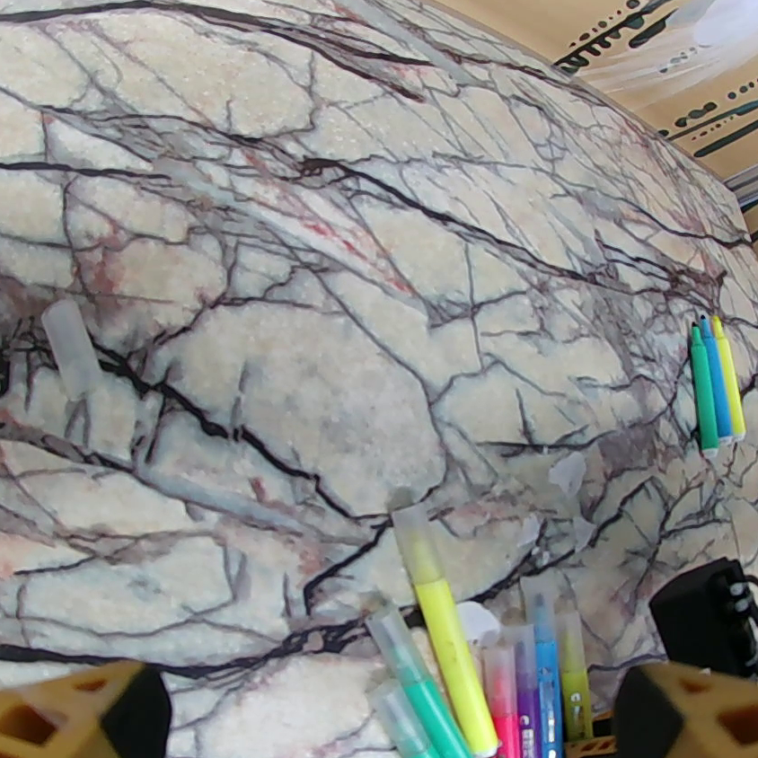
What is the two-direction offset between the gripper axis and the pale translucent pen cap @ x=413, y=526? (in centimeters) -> 2.0 cm right and 8.8 cm down.
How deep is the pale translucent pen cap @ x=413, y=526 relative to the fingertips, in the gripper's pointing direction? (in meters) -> Approx. 0.152 m.
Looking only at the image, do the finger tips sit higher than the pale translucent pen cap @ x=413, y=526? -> No.
